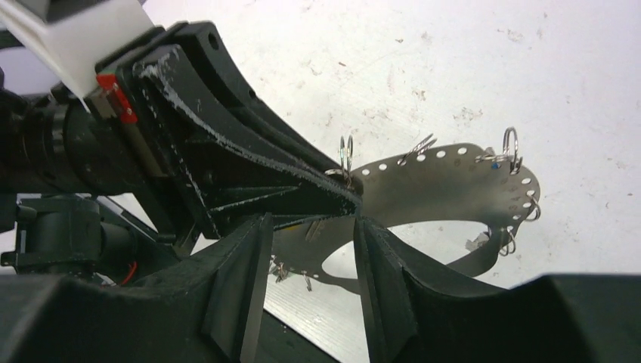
Question: how far is the holed metal plate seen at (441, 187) in front of gripper along the direction its pointing
I need it in cm.
Answer: approx. 2.4 cm

Question: I need to line up with the holed metal plate. How far sideways, in cm?
Answer: 6.7 cm to the right

